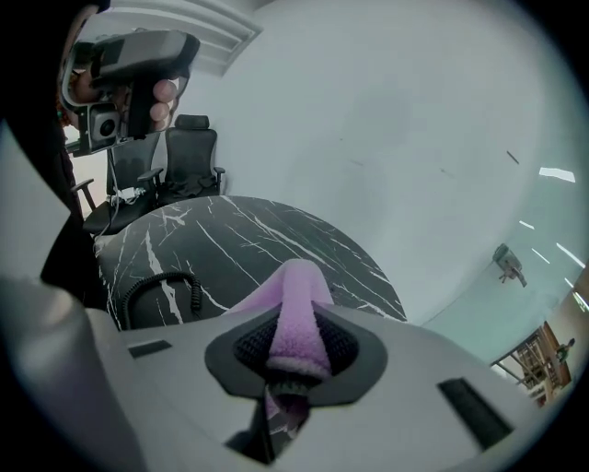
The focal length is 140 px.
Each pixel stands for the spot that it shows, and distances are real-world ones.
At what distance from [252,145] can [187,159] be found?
0.800 m

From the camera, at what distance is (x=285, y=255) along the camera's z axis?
0.365 m

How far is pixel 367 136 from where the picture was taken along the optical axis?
52.8cm

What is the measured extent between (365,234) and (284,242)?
471 mm

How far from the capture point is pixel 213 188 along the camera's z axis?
1.227 m

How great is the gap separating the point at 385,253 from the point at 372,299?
16.27 inches

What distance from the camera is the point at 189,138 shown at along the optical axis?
1054 millimetres

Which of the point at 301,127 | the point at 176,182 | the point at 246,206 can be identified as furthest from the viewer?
the point at 176,182

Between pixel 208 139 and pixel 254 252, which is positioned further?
pixel 208 139

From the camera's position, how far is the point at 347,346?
59 millimetres

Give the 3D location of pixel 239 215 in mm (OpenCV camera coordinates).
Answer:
(-200, -66, 455)

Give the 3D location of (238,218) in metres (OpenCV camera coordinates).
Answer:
(-0.195, -0.051, 0.437)

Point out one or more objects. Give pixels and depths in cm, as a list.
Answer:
- cloth [296, 319]: 8.4 cm

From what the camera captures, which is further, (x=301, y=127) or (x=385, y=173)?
(x=301, y=127)

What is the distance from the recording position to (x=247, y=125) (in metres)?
0.935

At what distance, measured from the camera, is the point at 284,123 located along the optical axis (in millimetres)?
748

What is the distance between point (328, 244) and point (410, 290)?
578mm

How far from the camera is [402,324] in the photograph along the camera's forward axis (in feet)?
0.197
